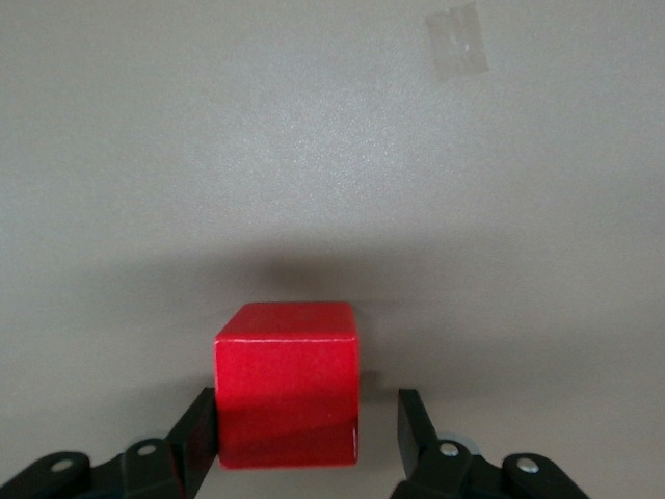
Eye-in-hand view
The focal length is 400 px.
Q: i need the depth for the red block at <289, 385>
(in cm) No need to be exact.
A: 13 cm
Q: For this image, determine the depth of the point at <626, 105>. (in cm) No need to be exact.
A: 17 cm
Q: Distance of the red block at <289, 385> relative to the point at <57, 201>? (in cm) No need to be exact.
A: 13 cm
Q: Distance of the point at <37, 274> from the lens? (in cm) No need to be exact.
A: 17 cm
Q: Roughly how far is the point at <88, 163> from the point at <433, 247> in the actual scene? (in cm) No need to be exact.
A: 15 cm
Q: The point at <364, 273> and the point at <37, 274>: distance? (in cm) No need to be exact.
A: 14 cm
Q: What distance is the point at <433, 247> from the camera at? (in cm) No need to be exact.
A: 18 cm
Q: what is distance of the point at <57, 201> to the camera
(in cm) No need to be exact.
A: 17 cm
